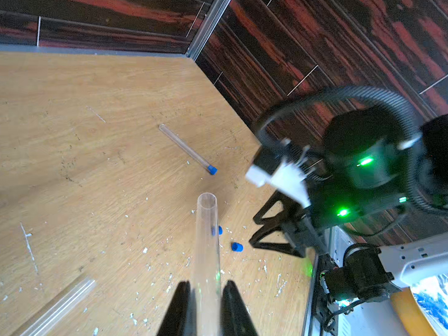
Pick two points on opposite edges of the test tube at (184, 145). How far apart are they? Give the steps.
Physical span ≈ 16.3 cm
Edges: (160, 124), (215, 173)
Span in the image = √((215 - 160)² + (173 - 124)²) = 74 px
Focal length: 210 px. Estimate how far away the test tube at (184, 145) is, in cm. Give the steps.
Distance from the camera = focal length · physical span / span in the image = 210 · 16.3 / 74 = 46.3 cm
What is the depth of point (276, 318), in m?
0.390
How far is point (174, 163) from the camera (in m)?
0.440
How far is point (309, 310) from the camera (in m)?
0.444
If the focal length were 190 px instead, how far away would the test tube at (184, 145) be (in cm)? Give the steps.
Distance from the camera = focal length · physical span / span in the image = 190 · 16.3 / 74 = 41.9 cm
